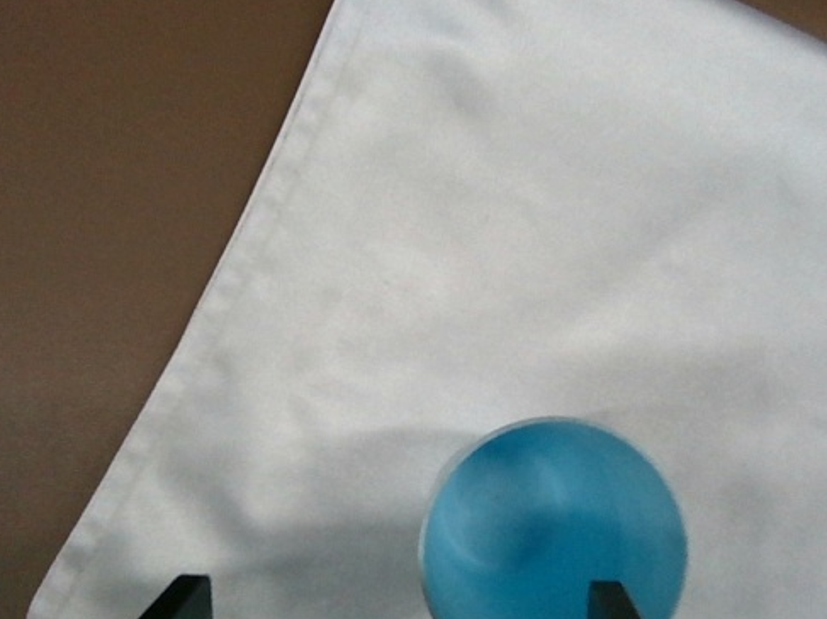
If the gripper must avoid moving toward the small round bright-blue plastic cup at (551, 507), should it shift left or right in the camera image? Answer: left
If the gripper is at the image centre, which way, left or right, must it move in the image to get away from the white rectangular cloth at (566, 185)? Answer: left
